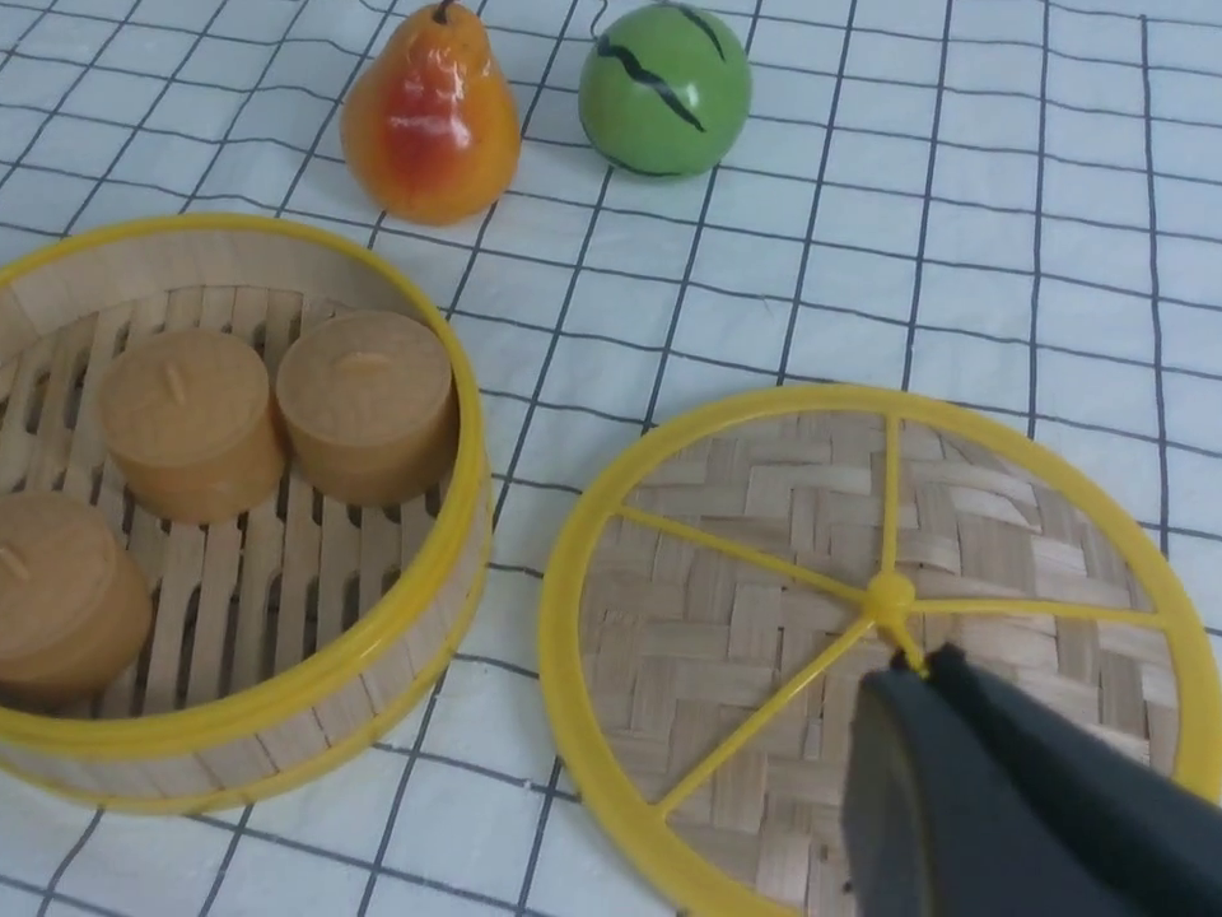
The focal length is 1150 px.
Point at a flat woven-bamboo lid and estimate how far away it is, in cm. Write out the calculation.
Pixel: (755, 510)
Endpoints: (553, 730), (1155, 545)
Size in pixels = √((1155 - 553)² + (730 - 545)²) = 630 px
True size ≈ 22.0 cm
Distance from the camera = focal length × true size / size in pixels = 1150 × 22.0 / 630 = 40.2 cm
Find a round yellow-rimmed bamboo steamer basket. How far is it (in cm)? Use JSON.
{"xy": [145, 738], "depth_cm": 34.5}
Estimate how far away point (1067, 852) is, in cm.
9.1
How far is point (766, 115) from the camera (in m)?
0.577
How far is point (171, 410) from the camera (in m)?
0.404
